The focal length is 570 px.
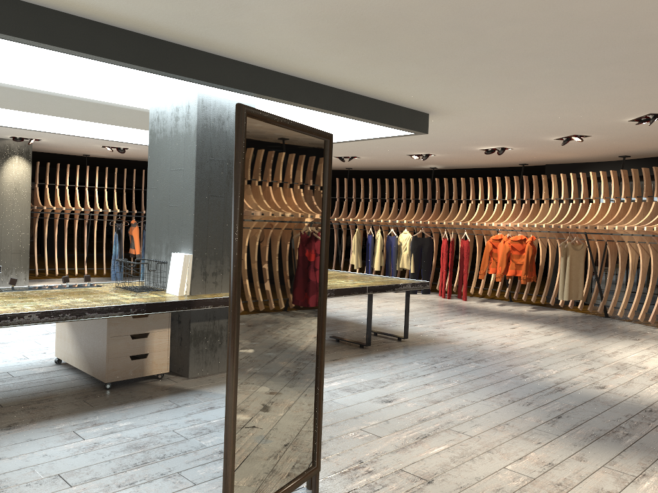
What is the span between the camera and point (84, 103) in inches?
266

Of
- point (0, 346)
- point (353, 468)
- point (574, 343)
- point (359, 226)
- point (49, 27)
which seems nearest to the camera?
point (353, 468)

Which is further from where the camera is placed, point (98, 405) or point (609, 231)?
point (609, 231)

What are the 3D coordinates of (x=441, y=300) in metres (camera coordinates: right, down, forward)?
(2.19, 1.25, 11.13)

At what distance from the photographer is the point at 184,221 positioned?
514cm

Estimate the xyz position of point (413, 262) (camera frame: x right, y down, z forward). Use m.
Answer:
(1.77, 0.55, 11.97)

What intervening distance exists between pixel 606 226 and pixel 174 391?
7164 millimetres

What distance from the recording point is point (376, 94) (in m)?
5.90

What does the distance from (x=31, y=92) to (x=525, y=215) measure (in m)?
8.78

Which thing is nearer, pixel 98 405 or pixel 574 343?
pixel 98 405

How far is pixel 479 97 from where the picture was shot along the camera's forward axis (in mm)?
5864

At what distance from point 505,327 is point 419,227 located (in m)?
4.05

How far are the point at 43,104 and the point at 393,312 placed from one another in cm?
589

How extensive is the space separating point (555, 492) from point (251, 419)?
1.81 metres

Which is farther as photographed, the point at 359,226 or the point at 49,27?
the point at 359,226

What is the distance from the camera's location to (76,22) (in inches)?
153

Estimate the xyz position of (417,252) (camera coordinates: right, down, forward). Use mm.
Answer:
(1874, 335, 11998)

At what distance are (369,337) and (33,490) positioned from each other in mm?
4141

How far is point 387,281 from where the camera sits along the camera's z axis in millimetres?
6969

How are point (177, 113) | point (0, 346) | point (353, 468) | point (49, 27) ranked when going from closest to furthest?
1. point (353, 468)
2. point (49, 27)
3. point (177, 113)
4. point (0, 346)

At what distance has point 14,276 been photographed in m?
10.8

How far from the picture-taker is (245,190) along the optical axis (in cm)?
236

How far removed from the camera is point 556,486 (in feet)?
10.5
